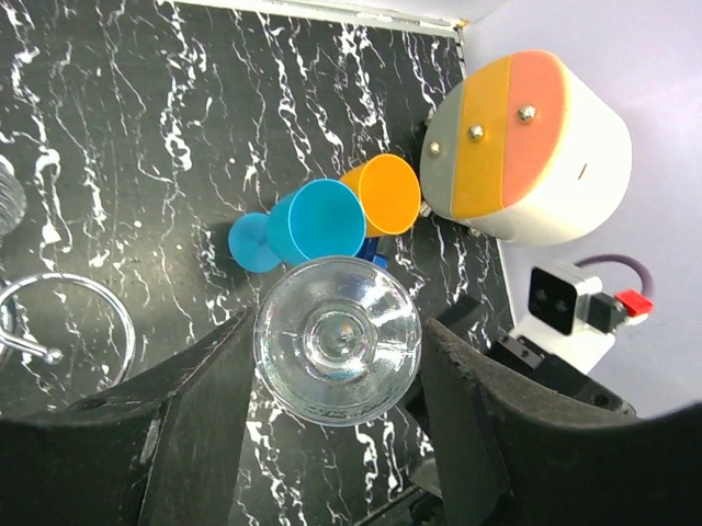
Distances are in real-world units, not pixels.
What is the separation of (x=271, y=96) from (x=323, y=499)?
0.529 metres

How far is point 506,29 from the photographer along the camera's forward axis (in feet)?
2.526

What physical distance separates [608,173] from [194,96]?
52.2 centimetres

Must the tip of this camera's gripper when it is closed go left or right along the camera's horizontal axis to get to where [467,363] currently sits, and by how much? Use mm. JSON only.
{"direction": "right", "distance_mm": 30}

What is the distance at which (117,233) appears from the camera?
1.471 feet

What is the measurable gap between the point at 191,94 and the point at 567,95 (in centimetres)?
43.9

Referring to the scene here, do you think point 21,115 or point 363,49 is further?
point 363,49

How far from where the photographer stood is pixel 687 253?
611 millimetres

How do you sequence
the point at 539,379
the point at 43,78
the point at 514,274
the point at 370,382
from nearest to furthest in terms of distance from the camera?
the point at 370,382 < the point at 539,379 < the point at 43,78 < the point at 514,274

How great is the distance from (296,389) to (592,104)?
561 millimetres

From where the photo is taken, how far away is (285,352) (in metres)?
0.138

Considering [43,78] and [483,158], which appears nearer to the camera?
[43,78]

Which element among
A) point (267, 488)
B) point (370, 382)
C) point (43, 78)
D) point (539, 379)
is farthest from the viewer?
point (267, 488)

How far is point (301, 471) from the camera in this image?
540mm

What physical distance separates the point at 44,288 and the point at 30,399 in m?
0.103

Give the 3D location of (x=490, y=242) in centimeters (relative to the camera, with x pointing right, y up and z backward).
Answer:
(27.1, 4.3, -78.8)

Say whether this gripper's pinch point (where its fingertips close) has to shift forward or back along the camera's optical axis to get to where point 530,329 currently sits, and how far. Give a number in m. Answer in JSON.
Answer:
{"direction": "forward", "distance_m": 0.158}

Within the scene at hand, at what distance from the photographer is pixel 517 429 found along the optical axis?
6.1cm

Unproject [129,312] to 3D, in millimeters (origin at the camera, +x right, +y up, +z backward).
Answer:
(-223, -49, -448)

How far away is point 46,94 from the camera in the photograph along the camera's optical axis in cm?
42.3

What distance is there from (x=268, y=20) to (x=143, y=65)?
7.33 inches

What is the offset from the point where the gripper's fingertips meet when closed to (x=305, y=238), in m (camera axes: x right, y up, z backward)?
(-0.039, 0.049, -0.318)

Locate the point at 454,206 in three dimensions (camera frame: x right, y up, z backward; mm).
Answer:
(154, 82, -594)

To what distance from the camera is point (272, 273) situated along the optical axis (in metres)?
0.542

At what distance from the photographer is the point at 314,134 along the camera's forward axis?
59.4cm

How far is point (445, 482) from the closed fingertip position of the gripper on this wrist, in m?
0.063

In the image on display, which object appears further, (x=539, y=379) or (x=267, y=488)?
(x=267, y=488)
